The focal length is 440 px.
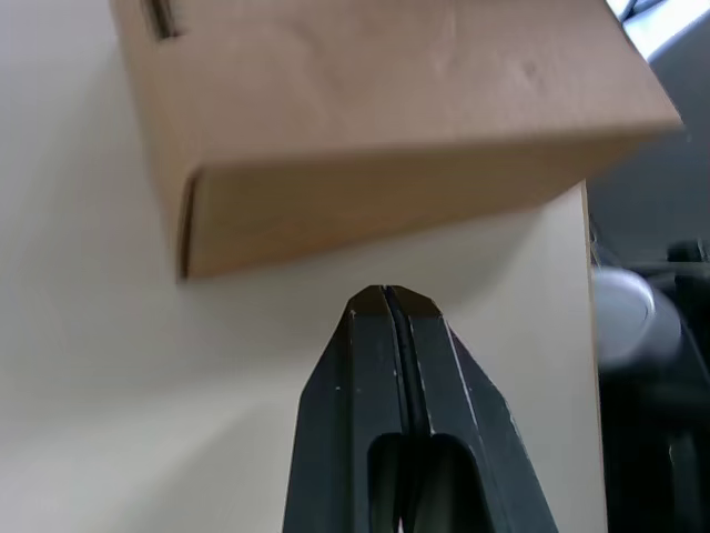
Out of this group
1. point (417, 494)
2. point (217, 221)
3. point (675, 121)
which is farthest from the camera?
point (675, 121)

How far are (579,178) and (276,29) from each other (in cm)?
12.7

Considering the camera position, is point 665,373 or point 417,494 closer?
point 417,494

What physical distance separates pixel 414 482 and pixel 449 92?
8.0cm

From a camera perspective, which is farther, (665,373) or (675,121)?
(665,373)

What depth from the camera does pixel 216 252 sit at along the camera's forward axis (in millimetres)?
109

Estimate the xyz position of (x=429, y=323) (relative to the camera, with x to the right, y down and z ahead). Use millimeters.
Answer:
(13, 9, 72)

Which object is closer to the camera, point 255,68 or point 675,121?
point 255,68

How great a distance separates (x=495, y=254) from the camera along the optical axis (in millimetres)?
166

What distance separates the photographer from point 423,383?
6.2 centimetres

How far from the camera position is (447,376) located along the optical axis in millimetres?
64

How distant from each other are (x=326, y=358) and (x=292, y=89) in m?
0.050

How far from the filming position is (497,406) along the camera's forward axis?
0.062m

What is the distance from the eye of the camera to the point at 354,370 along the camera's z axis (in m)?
0.065

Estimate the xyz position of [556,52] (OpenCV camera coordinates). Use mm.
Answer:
(56, -60, 119)

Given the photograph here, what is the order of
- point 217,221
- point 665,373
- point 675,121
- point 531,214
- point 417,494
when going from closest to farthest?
point 417,494, point 217,221, point 675,121, point 531,214, point 665,373

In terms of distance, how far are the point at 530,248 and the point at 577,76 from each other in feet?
0.238

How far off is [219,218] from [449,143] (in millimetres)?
52

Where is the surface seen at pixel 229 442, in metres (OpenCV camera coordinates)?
(-0.031, 0.043, 0.107)

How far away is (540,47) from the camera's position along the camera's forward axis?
0.117 m

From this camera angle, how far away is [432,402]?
60 millimetres

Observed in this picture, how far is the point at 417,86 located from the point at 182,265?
7.2cm

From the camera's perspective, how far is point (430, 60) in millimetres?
99
